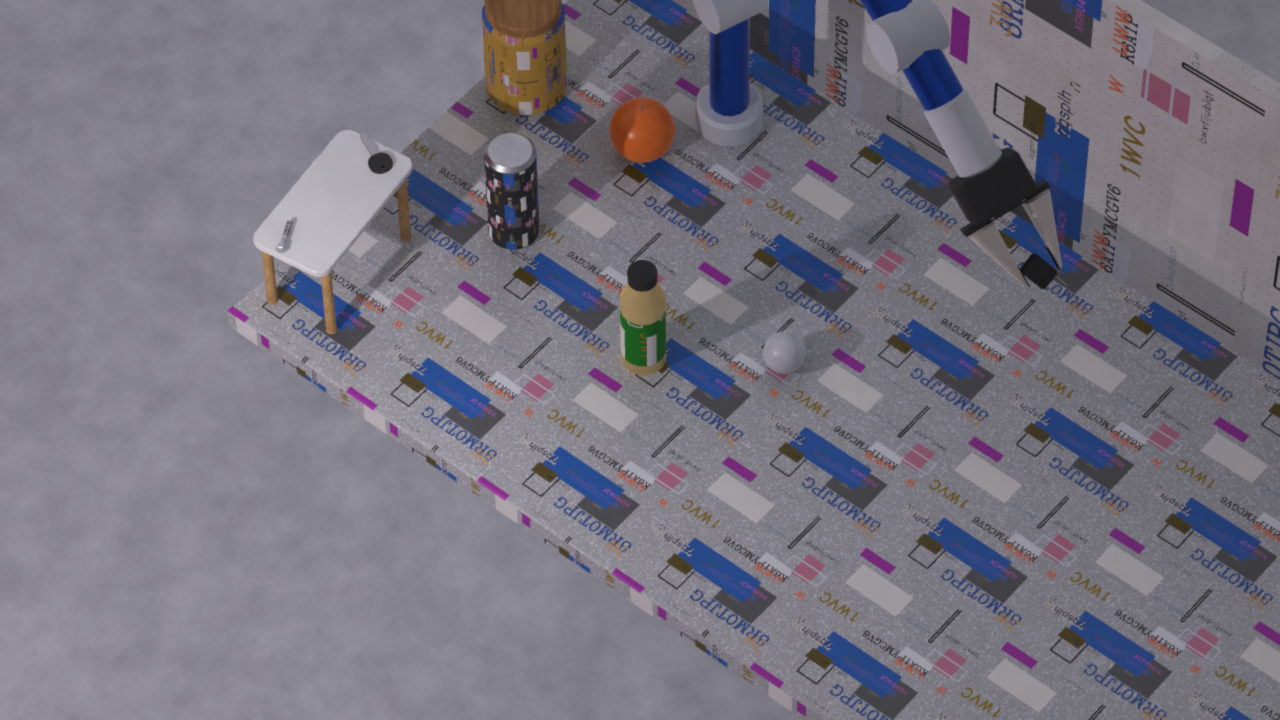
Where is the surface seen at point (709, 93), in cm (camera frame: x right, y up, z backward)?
(7.2, 27.8, -540.8)

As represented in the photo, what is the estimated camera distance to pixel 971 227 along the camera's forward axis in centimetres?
487.4

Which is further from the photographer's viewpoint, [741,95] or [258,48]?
[258,48]

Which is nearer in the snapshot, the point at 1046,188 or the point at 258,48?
the point at 1046,188

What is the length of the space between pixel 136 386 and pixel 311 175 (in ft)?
3.12

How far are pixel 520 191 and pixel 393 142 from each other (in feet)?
3.67

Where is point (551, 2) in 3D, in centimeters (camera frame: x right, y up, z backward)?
(-9.1, 36.9, -536.2)

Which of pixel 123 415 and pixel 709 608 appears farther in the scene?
pixel 123 415

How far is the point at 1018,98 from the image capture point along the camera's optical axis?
5376 mm

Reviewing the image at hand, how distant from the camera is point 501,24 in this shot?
534.5 centimetres

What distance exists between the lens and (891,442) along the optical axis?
5194mm

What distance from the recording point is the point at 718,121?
17.714 feet

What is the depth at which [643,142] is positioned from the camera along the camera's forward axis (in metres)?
5.37

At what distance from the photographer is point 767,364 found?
5230 mm

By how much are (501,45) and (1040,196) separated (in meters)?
0.74

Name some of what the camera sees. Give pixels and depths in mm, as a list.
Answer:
- plug (1039, 272): 4888 mm
- can (512, 191): 5262 mm

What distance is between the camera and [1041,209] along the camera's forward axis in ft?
15.98

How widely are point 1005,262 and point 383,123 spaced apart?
1.65 meters
